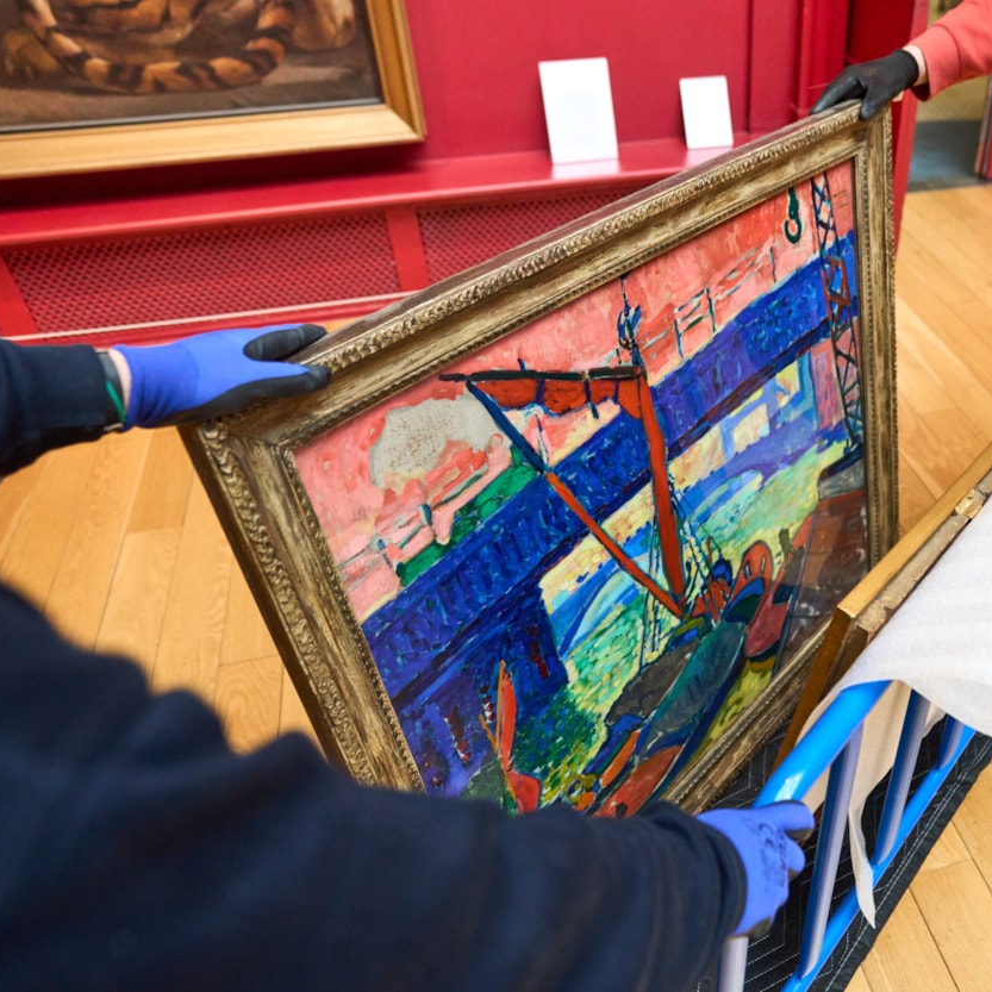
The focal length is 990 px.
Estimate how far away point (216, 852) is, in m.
0.613
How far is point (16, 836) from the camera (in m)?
0.565
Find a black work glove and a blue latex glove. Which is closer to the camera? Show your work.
Black work glove: at (872, 83), depth ~ 154.5 cm
Blue latex glove: at (218, 373), depth ~ 92.9 cm
Comparison: 92.9 < 154.5
Answer: blue latex glove
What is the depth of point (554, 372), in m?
1.197
